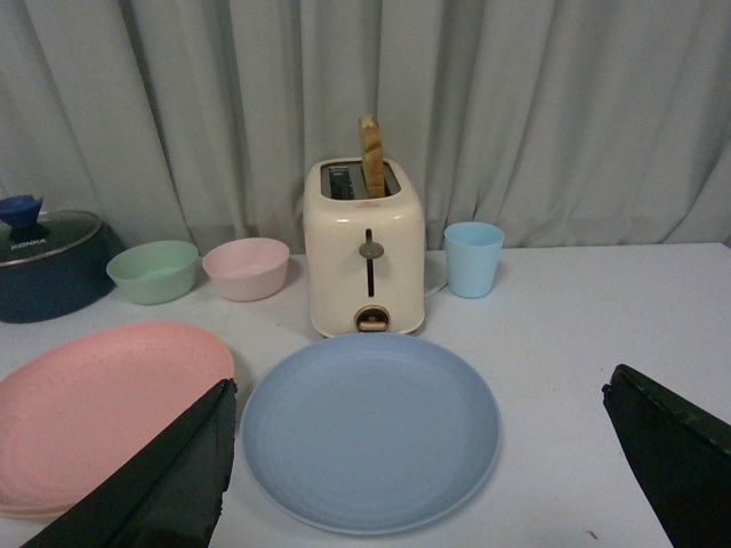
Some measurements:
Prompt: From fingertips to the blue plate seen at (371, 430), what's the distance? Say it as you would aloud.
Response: three hundred thirty-one millimetres

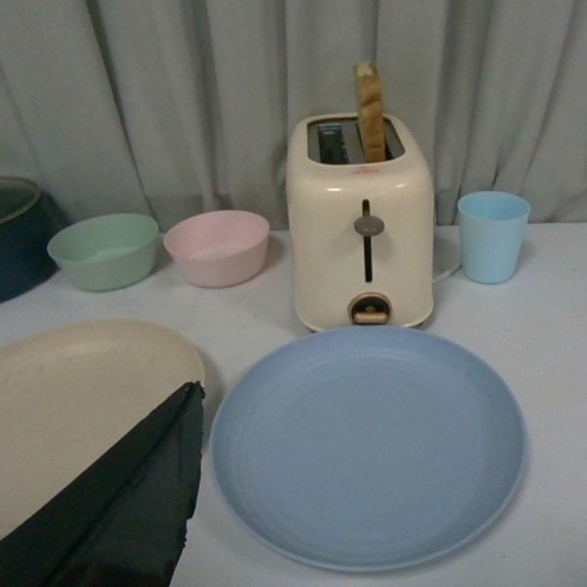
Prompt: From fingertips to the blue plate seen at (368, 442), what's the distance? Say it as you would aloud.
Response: three hundred thirty-one millimetres

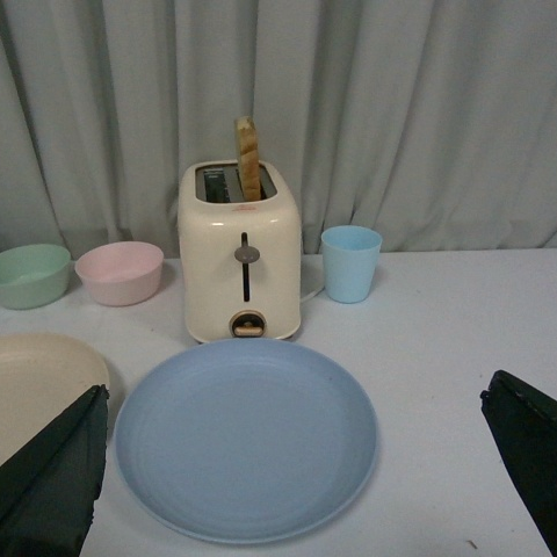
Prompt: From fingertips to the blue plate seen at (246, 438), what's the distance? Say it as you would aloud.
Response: three hundred thirty millimetres

